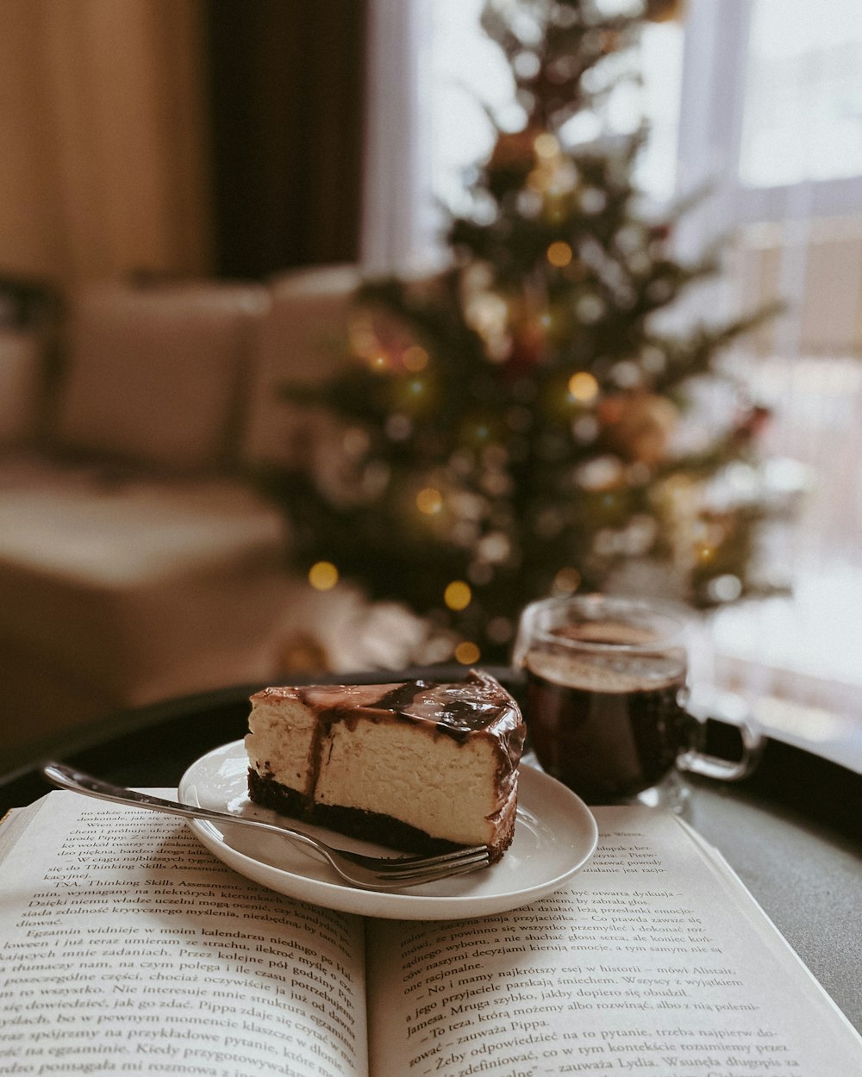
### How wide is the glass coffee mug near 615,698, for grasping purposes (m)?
Close to 0.118 m.

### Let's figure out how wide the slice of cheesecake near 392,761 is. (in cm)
It's about 6.3 cm across.

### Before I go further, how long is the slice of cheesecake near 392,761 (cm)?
10.6 cm, roughly.

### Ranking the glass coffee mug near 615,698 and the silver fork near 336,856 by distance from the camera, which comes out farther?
That's the glass coffee mug.

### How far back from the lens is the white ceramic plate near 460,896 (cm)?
The depth is 41.1 cm.

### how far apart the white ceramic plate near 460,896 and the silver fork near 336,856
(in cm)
Straight line: 5.1 cm.

